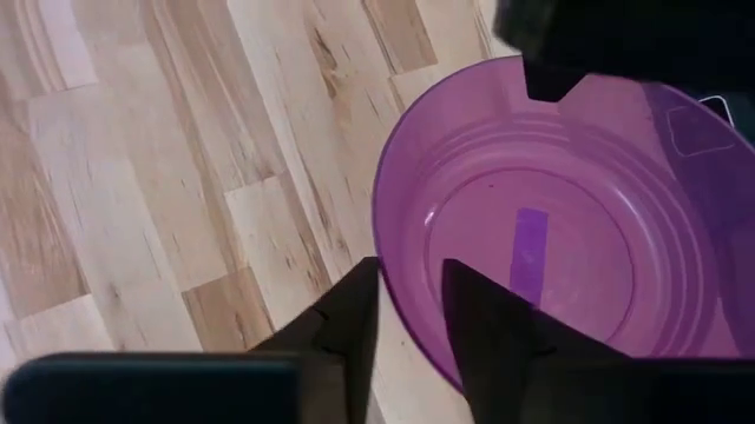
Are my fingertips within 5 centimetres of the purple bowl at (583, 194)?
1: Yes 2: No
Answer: 2
